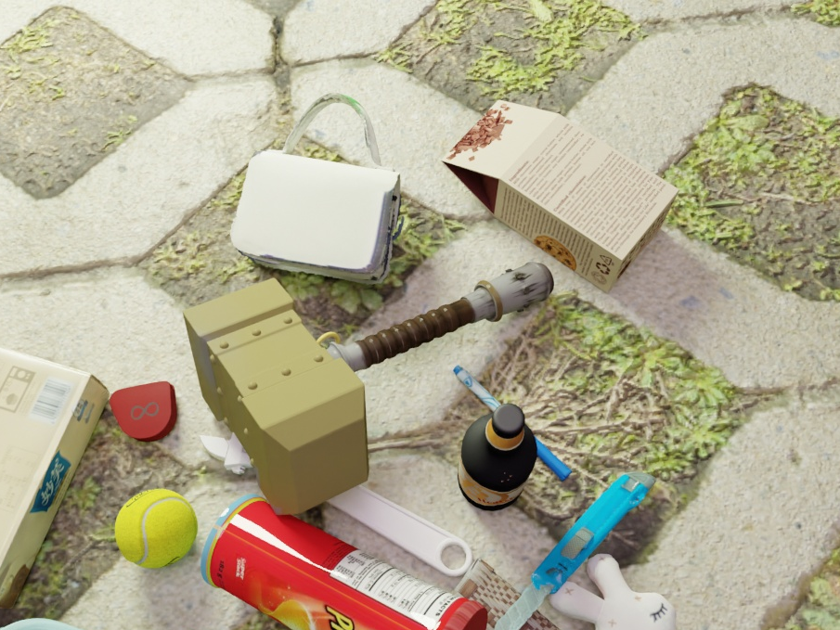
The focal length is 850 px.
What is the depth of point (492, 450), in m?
0.642
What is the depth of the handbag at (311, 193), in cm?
82.4
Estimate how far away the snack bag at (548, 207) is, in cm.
83.0
